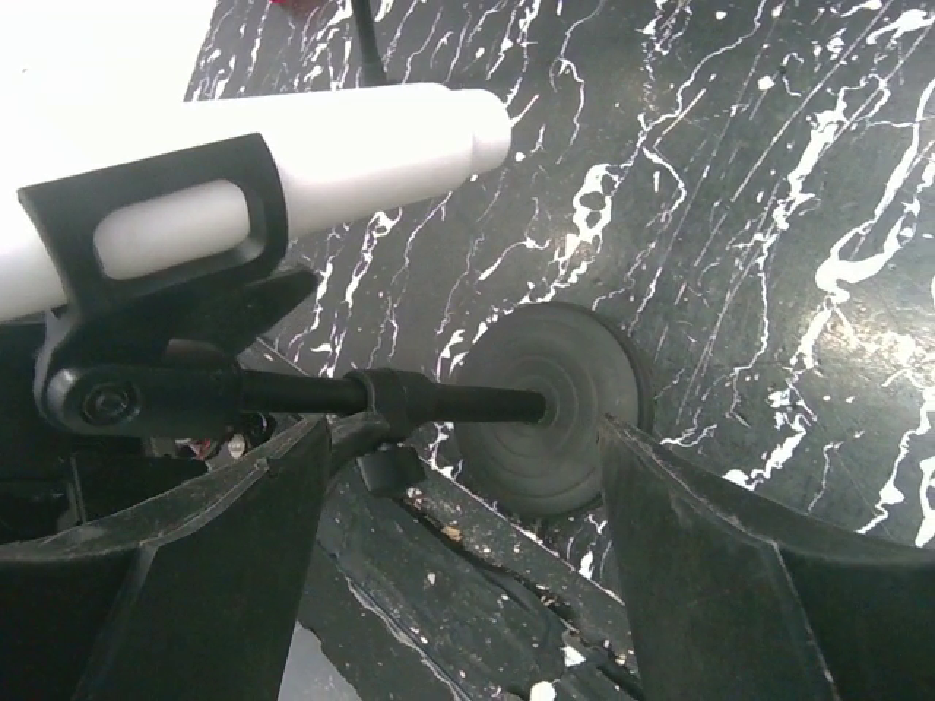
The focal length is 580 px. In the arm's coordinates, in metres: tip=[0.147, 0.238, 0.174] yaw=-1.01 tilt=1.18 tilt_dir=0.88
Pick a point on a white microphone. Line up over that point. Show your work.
White microphone: at (365, 152)
Spot straight below the gripper: (663, 454)
Error right in the image ≈ 0.000 m
Error up in the image ≈ 0.062 m
Image right, in the arm's axes = (cos(yaw), sin(yaw)) = (cos(-1.01), sin(-1.01)) = (0.532, -0.847)
Image up, in the arm's axes = (-sin(yaw), cos(yaw)) = (0.847, 0.532)
Move = error right × image right + error up × image up = 0.000 × (0.532, -0.847) + 0.062 × (0.847, 0.532) = (0.053, 0.033) m
Target = tip + move = (0.147, 0.238) + (0.053, 0.033) = (0.200, 0.271) m
Length of the move = √(0.053² + 0.033²) = 0.062 m
Already lined up (within 0.02 m)? 0.062 ≥ 0.02, so no
